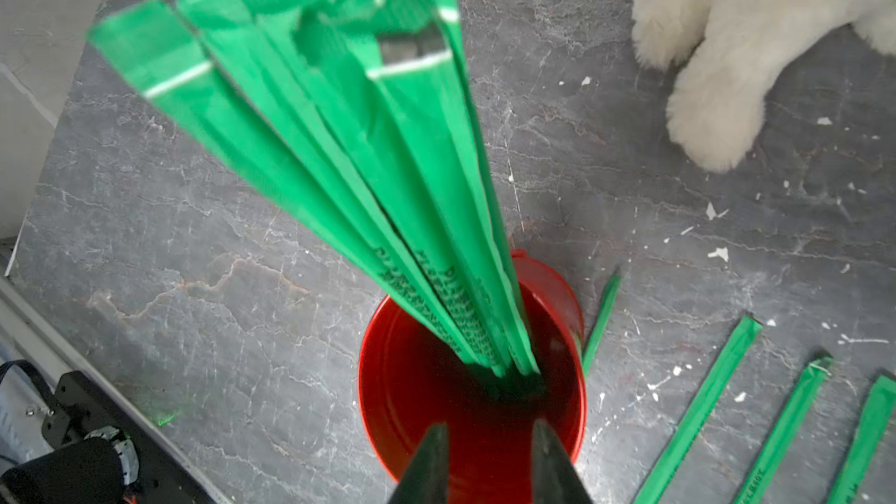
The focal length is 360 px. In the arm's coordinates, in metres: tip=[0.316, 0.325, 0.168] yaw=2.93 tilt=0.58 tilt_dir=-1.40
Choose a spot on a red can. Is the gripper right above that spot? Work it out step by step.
Red can: at (399, 387)
Where the gripper would land: (549, 332)
Offset right in the picture ≈ -0.062 m
Offset up in the picture ≈ -0.011 m
Picture right, in the arm's axes = (cos(yaw), sin(yaw)) = (cos(2.93), sin(2.93)) = (-0.978, 0.210)
Picture up, in the arm's axes = (-sin(yaw), cos(yaw)) = (-0.210, -0.978)
Move = offset right × picture right + offset up × picture up = -0.062 × (-0.978, 0.210) + (-0.011) × (-0.210, -0.978) = (0.063, -0.002) m
New position = tip + move = (0.316, 0.325) + (0.063, -0.002) = (0.379, 0.323) m
Distance to move = √(0.063² + (-0.002)²) = 0.063 m
Lined up (within 0.02 m)? 0.063 ≥ 0.02, so no
